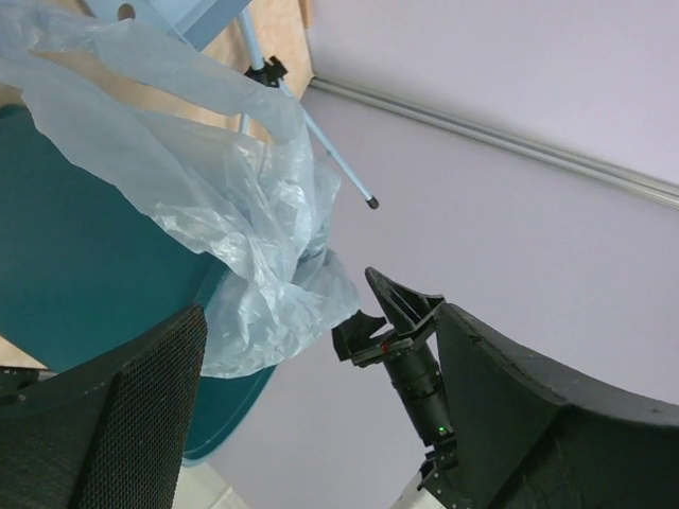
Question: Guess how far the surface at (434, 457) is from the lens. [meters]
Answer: 0.509 meters or so.

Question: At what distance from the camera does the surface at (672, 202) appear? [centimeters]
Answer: Around 91.4 centimeters.

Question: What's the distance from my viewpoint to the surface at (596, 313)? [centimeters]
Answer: Roughly 88.1 centimeters.

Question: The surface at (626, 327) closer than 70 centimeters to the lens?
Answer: no

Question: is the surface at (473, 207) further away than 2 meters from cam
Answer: no

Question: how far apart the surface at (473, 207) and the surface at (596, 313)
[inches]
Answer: Approximately 12.1 inches.

